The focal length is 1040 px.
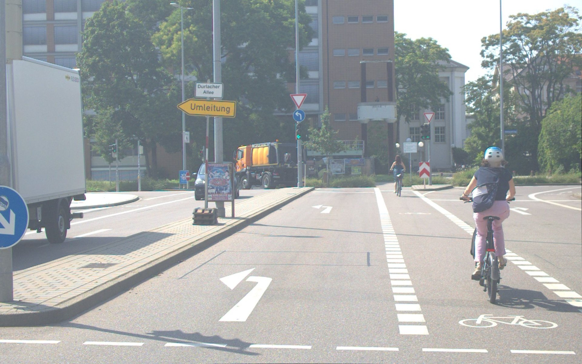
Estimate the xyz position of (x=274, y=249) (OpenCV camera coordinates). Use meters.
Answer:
(-0.25, 1.19, 17.45)

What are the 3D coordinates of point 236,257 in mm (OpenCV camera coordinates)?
(-810, 1225, 16164)

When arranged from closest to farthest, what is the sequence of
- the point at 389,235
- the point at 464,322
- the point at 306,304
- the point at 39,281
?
the point at 464,322
the point at 306,304
the point at 39,281
the point at 389,235

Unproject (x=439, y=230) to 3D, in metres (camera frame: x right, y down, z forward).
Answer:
(3.28, 1.12, 22.59)

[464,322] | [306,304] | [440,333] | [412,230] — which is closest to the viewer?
[440,333]

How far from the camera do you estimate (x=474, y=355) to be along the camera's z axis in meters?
8.18

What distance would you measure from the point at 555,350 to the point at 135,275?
5.62 m

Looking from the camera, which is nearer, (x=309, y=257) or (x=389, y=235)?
(x=309, y=257)

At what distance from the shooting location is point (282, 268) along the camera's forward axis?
14214 mm

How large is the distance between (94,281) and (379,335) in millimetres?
4011

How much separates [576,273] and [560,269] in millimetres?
515

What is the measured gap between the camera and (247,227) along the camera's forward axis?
22.1 metres

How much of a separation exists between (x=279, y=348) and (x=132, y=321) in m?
1.88

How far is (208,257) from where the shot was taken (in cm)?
1594

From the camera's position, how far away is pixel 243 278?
13.2 metres

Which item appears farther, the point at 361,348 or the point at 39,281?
the point at 39,281

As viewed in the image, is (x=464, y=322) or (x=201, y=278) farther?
(x=201, y=278)

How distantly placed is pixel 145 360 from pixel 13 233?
2.58 m

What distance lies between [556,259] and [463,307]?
18.9 feet

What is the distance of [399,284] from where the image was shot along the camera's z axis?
41.5 ft

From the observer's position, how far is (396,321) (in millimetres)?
9800

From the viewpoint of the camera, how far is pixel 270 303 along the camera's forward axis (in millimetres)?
10965

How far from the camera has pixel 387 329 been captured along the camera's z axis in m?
9.45
